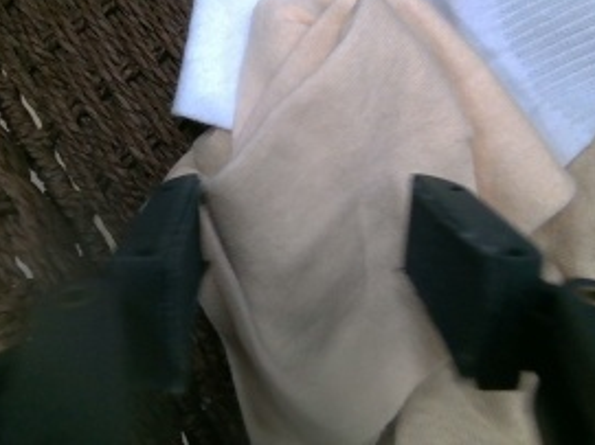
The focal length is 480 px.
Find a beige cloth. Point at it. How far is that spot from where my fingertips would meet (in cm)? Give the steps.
Where the fingertips would meet: at (300, 209), depth ~ 11.2 cm
Beige cloth: at (374, 101), depth ~ 9.9 cm
Ahead = object depth - fingertip depth = 9.9 - 11.2 = -1.3 cm
Right of the fingertips ~ 1.4 cm
Down from the fingertips ~ -2.3 cm
Distance = sqrt(ahead**2 + right**2 + down**2) = sqrt((-1.3)**2 + 1.4**2 + (-2.3)**2) = 3.0 cm
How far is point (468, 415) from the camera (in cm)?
13.0
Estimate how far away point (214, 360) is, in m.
0.155
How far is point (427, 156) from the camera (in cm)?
10.1
